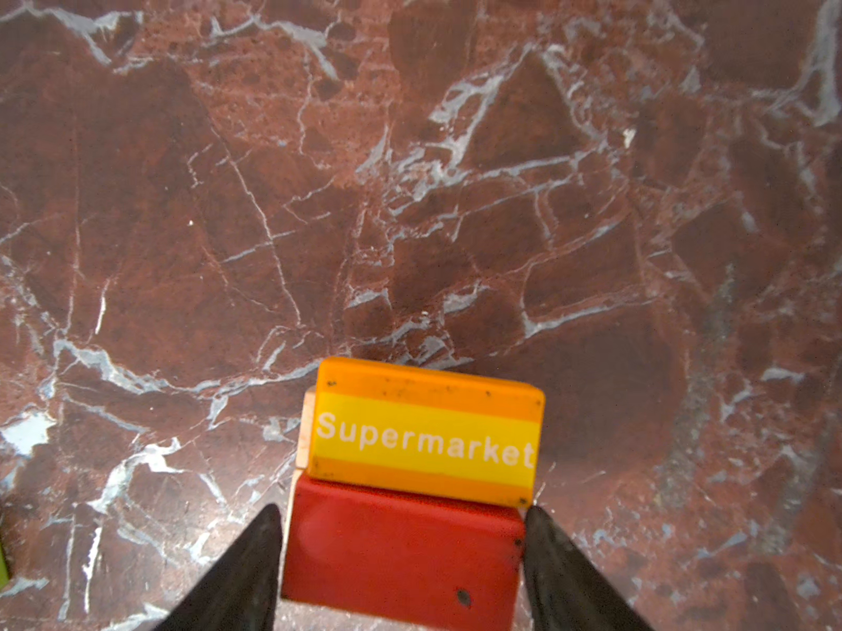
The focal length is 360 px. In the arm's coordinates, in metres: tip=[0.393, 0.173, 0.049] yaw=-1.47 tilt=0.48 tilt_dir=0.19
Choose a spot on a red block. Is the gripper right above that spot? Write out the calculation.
Red block: at (398, 550)
Where the gripper would land: (393, 521)
Error right in the picture: about 0.001 m
Error up in the picture: about -0.003 m
Picture right, in the arm's axes = (cos(yaw), sin(yaw)) = (cos(-1.47), sin(-1.47)) = (0.101, -0.995)
Picture up, in the arm's axes = (-sin(yaw), cos(yaw)) = (0.995, 0.101)
Move = error right * picture right + error up * picture up = 0.001 * (0.101, -0.995) + (-0.003) * (0.995, 0.101) = (-0.003, -0.001) m
Goal = tip + move = (0.393, 0.173) + (-0.003, -0.001) = (0.390, 0.172) m
Distance to move = sqrt((-0.003)^2 + (-0.001)^2) = 0.003 m
Lined up (within 0.02 m)? 0.003 < 0.02, so yes
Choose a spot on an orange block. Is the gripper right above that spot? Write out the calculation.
Orange block: at (424, 432)
Where the gripper would land: (393, 521)
Error right in the picture: about 0.007 m
Error up in the picture: about 0.023 m
Picture right, in the arm's axes = (cos(yaw), sin(yaw)) = (cos(-1.47), sin(-1.47)) = (0.101, -0.995)
Picture up, in the arm's axes = (-sin(yaw), cos(yaw)) = (0.995, 0.101)
Move = error right * picture right + error up * picture up = 0.007 * (0.101, -0.995) + 0.023 * (0.995, 0.101) = (0.024, -0.005) m
Goal = tip + move = (0.393, 0.173) + (0.024, -0.005) = (0.417, 0.168) m
Distance to move = sqrt(0.024^2 + (-0.005)^2) = 0.025 m
Lined up (within 0.02 m)? 0.025 >= 0.02, so no
